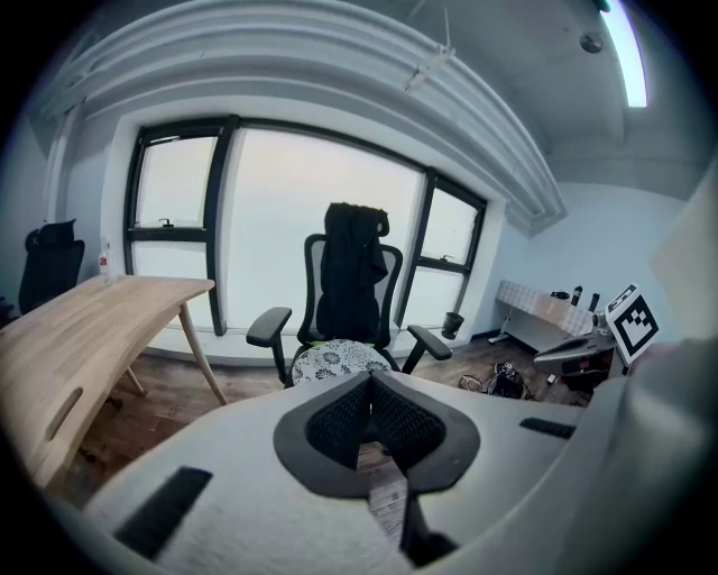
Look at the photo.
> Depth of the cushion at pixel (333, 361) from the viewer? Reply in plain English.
0.7 m from the camera.
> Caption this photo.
A fisheye view of an office room with desks, swivel chairs and large dark-framed windows.
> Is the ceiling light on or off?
On
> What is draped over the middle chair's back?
A black garment is draped over the back of the middle chair.
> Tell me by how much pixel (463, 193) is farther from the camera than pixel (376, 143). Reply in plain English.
by 0.4 m
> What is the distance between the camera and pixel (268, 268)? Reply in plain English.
Around 1.2 m.
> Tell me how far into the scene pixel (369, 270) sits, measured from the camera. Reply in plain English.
About 0.8 m.
